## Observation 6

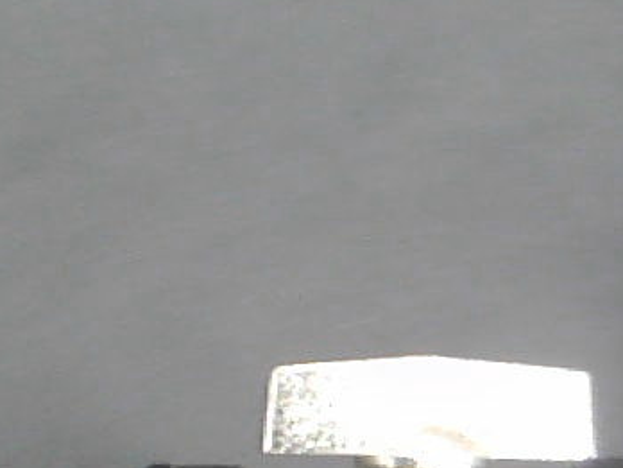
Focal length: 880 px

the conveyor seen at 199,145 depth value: 543 mm
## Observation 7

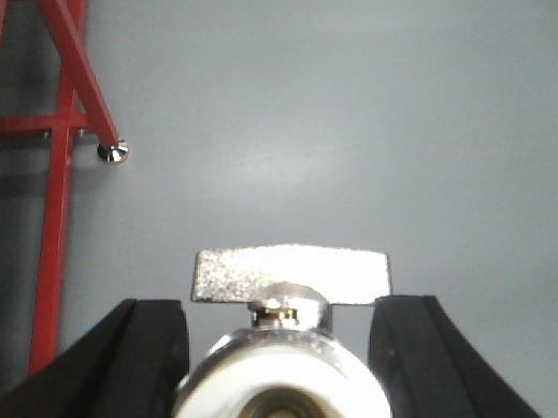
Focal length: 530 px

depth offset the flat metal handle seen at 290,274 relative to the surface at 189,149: -1155 mm
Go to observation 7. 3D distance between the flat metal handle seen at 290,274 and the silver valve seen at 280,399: 98 mm
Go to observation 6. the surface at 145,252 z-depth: 494 mm
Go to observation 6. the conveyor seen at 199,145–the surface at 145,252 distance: 83 mm
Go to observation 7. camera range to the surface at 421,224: 1269 mm
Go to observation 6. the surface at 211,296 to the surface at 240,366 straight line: 47 mm
